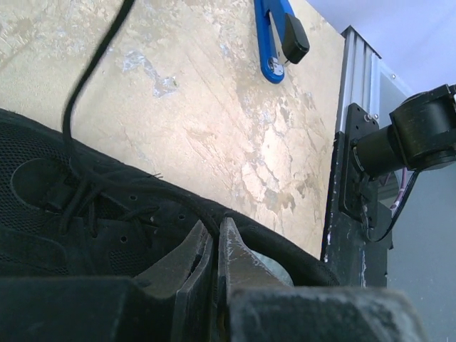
Please report the left/right offset of the shoe at pixel 26,221 from the gripper. (Unit: millimetres)
left by 96
